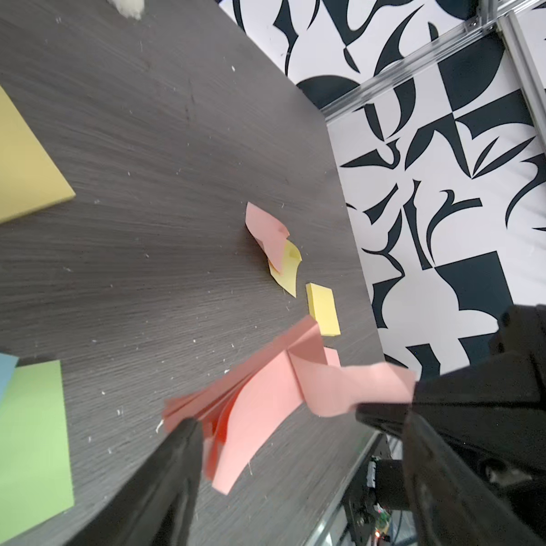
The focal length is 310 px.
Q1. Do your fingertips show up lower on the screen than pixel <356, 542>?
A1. no

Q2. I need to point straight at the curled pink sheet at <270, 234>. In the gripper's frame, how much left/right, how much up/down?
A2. left: 33 mm; down: 67 mm

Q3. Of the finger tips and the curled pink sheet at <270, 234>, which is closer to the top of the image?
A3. the curled pink sheet at <270, 234>

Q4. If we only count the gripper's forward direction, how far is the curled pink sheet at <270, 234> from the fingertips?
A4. ~327 mm

